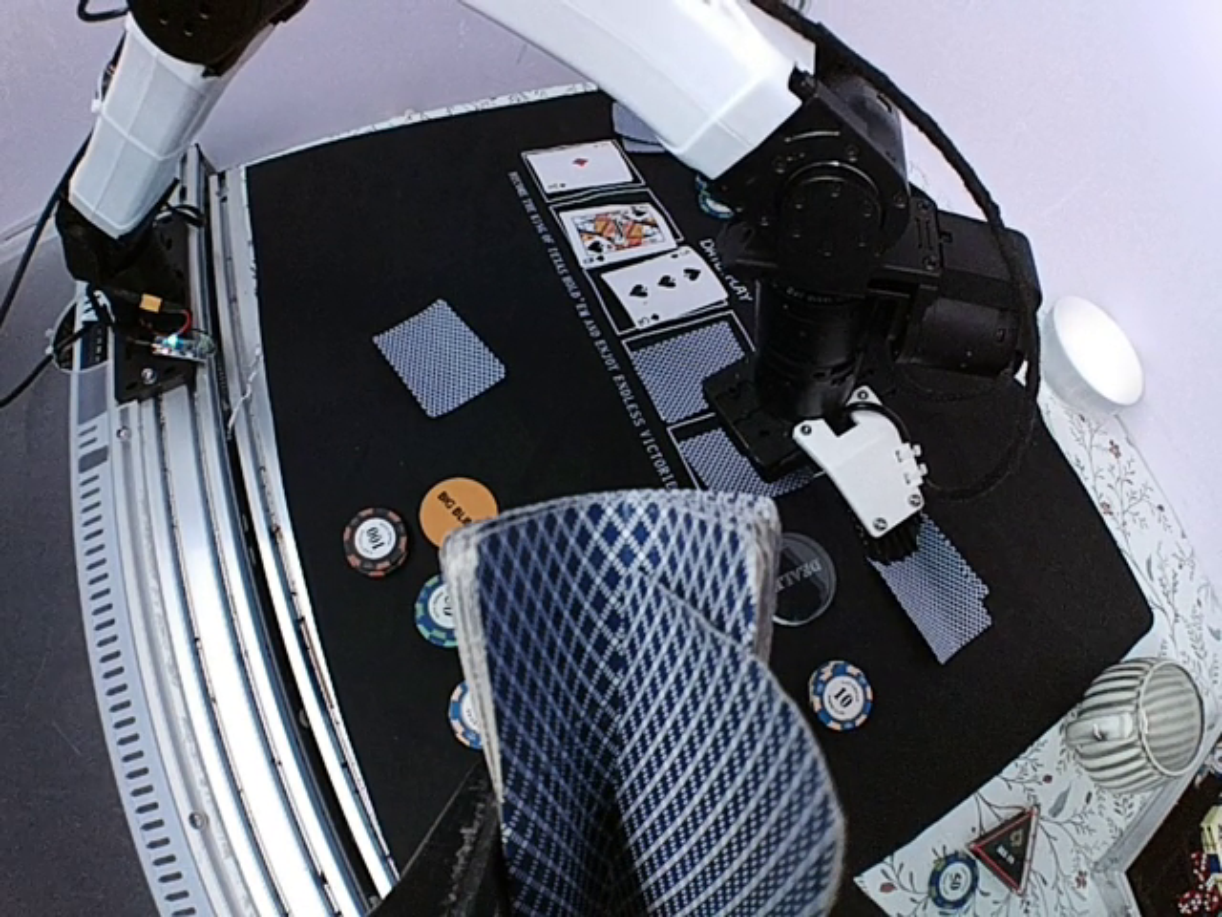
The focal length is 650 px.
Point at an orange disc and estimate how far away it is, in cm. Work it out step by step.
Pixel: (461, 501)
Edges: (421, 524), (487, 489)
Size in pixels = sqrt((487 - 421)^2 + (524 - 489)^2) = 75 px
Physical size ≈ 4.7 cm
Distance from the camera = focal length * physical size / size in pixels = 650 * 4.7 / 75 = 40.7 cm
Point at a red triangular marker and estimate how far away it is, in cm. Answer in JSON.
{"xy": [1003, 849], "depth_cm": 32.7}
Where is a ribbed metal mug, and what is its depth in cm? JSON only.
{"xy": [1135, 730], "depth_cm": 30.6}
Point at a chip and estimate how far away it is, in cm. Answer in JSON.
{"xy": [842, 696], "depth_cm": 35.7}
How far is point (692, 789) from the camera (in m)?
0.063
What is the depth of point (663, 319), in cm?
48.4
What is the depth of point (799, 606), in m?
0.393
